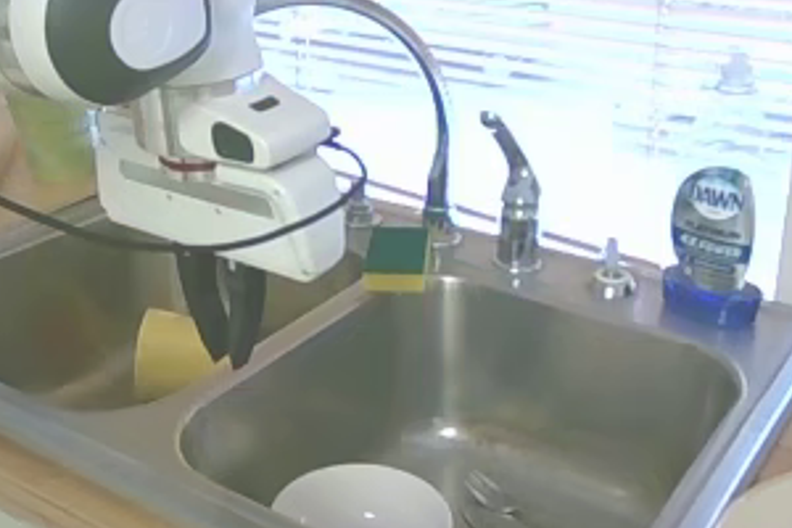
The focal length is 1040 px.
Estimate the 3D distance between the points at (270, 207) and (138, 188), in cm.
12.5
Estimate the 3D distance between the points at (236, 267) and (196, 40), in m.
0.179
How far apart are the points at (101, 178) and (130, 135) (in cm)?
5.5
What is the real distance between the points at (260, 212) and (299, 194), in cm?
4.0
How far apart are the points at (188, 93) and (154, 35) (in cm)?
7.7
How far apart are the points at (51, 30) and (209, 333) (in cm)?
29.5
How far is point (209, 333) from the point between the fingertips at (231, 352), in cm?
2.1
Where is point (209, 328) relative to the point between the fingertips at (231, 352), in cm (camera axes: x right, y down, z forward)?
-1.5, -1.8, -0.5
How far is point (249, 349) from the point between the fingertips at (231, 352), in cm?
2.8
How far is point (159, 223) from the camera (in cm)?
72.1
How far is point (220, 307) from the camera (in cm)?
76.2
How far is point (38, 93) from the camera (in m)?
0.562
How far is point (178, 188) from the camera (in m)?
0.699
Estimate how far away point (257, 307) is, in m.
0.727
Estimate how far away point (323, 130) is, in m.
0.649
